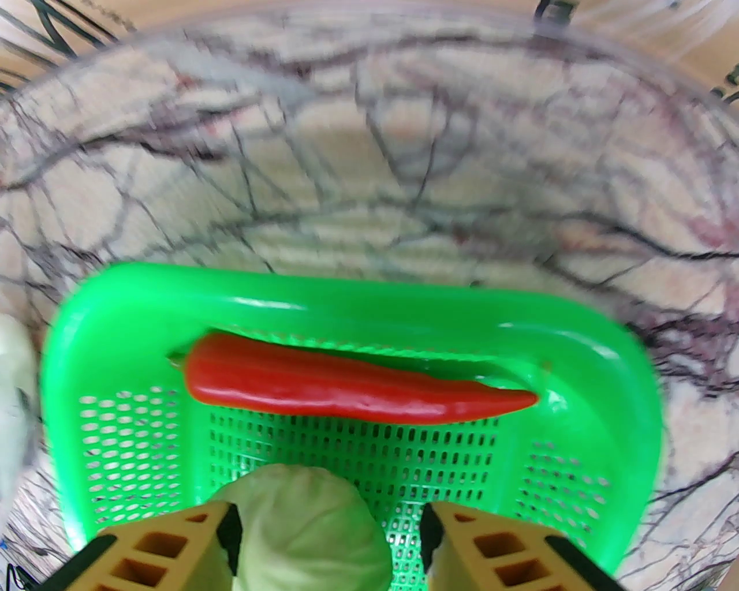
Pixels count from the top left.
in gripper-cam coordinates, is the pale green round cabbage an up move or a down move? down
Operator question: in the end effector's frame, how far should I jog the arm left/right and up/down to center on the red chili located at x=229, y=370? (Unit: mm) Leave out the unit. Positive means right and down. [-53, 30]
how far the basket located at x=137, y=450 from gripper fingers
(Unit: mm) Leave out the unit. 153
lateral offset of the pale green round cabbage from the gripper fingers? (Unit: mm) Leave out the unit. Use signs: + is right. -11
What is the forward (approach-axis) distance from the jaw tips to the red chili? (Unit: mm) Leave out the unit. 90
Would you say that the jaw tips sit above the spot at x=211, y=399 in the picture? no
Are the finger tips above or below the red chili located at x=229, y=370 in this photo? below
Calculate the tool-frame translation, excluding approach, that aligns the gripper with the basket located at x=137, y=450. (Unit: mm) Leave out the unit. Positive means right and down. [-113, 77]
